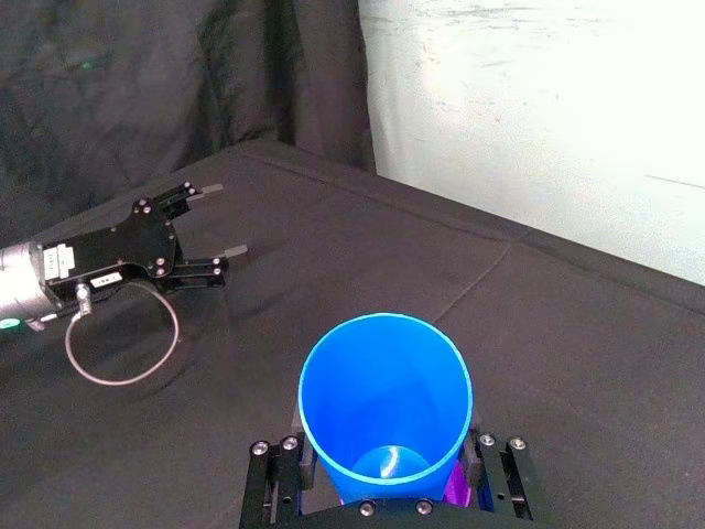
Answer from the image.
Give me the depth of the point at x=546, y=203. Use m. Return JSON. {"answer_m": 0.760}
nearer the camera? the point at x=485, y=175 or the point at x=8, y=120
Return JSON. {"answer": "point at x=8, y=120"}
Give the depth of the point at x=236, y=161 relative to the camera. Use m. Return JSON. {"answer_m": 0.760}
